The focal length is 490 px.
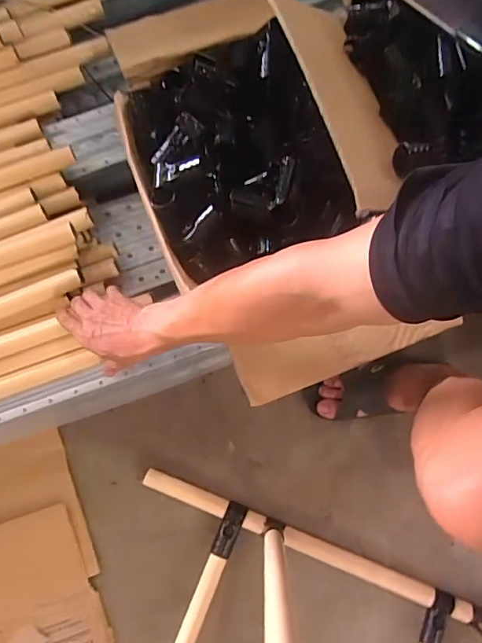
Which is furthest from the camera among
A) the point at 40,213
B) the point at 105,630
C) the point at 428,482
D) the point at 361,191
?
the point at 105,630

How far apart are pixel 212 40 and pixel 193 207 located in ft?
0.827

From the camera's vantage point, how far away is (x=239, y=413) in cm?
84.1

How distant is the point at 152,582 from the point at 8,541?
0.238m

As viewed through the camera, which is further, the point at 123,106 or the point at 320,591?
the point at 320,591

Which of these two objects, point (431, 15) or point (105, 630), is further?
point (105, 630)

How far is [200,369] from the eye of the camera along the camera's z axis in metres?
0.779

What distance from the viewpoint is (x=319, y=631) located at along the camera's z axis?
0.799 metres

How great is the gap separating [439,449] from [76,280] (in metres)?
0.496

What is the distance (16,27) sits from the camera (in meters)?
0.726

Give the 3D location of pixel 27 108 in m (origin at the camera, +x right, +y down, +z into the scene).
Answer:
(-0.328, -0.329, 0.766)

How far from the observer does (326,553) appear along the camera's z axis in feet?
2.522

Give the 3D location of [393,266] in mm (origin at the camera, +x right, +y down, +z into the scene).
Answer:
(99, -35, 311)

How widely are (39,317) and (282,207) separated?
36.2 centimetres

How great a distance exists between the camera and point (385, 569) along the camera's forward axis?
75.6 cm

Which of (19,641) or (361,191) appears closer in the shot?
(361,191)

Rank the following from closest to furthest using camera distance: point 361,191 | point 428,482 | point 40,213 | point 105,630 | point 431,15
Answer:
point 428,482
point 361,191
point 431,15
point 40,213
point 105,630

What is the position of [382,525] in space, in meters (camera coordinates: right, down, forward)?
(0.227, 0.325, 0.777)

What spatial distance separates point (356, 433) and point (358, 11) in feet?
2.076

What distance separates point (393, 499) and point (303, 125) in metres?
0.589

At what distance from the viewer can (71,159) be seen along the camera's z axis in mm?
715

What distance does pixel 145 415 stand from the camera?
0.824 meters

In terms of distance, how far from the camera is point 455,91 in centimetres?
58.3
